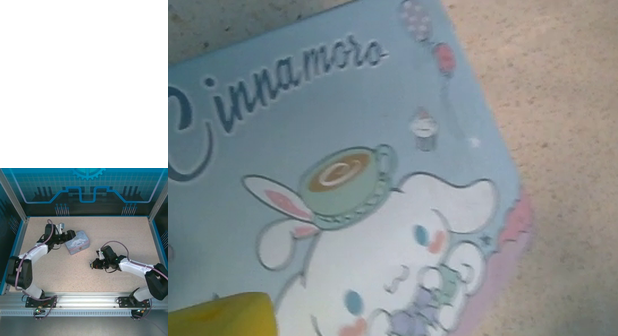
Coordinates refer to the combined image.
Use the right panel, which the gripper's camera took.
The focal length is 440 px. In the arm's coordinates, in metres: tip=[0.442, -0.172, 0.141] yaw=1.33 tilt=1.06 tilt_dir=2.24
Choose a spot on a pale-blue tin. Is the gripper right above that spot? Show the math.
Pale-blue tin: pixel (295, 179)
Going straight down, the gripper lands at: (324, 307)
Error right in the image ≈ -0.014 m
Error up in the image ≈ 0.036 m
Image right, in the arm's axes = (cos(yaw), sin(yaw)) = (cos(1.33), sin(1.33)) = (0.238, 0.971)
Image up, in the arm's axes = (-sin(yaw), cos(yaw)) = (-0.971, 0.238)
Move = error right · image right + error up · image up = -0.014 · (0.238, 0.971) + 0.036 · (-0.971, 0.238) = (-0.038, -0.005) m
New position = tip + move = (0.442, -0.172) + (-0.038, -0.005) = (0.404, -0.177) m
Distance to move = √((-0.038)² + (-0.005)²) = 0.038 m
Lined up (within 0.02 m)? 0.038 ≥ 0.02, so no
